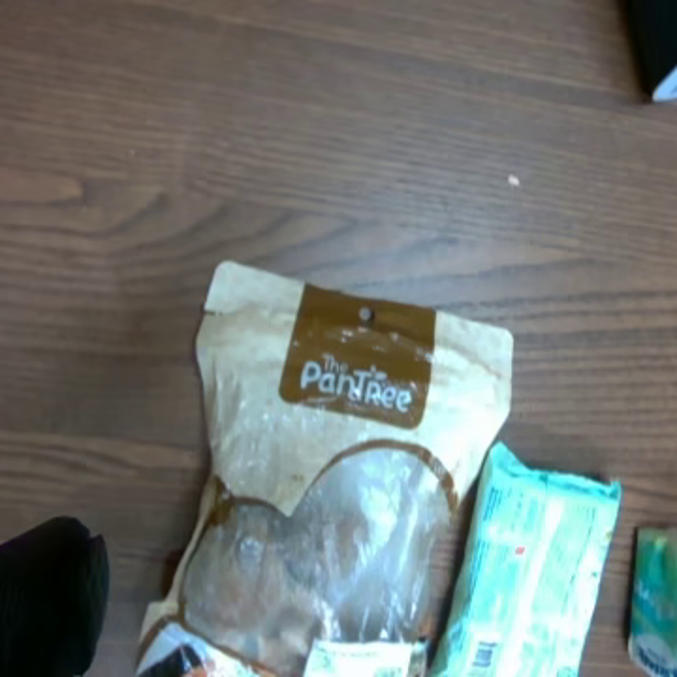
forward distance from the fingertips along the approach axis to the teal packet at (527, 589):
15 centimetres
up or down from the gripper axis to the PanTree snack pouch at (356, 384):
Down
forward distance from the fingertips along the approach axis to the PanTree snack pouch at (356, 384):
18 centimetres
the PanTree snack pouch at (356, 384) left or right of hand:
Left
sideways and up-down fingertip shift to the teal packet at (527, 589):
7 centimetres right / 18 centimetres down
